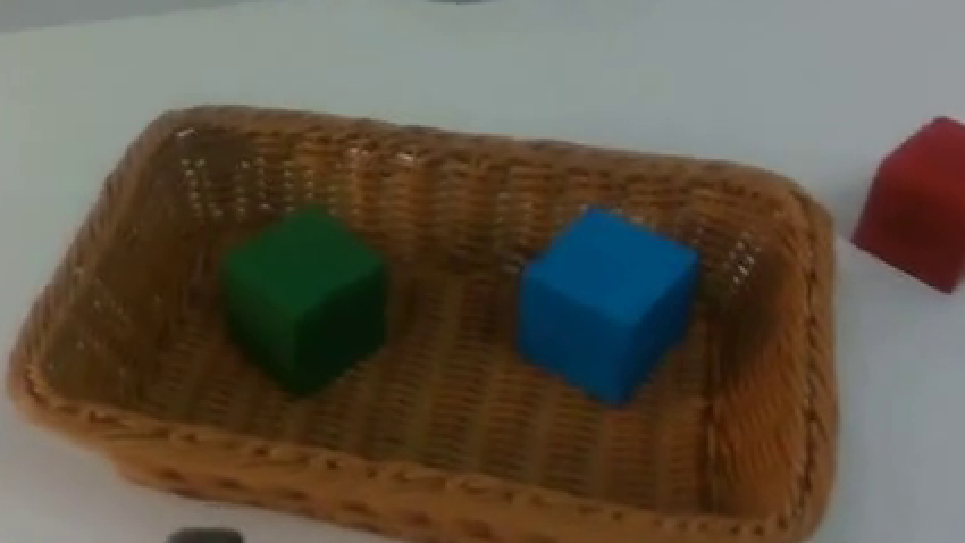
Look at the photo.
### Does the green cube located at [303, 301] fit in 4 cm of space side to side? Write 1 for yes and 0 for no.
0

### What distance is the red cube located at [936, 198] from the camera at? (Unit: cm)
roughly 58.9 cm

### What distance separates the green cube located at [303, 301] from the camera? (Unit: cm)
roughly 53.6 cm

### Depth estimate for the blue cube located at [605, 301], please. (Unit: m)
roughly 0.528 m

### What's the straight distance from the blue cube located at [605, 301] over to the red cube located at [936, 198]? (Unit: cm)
roughly 16.9 cm

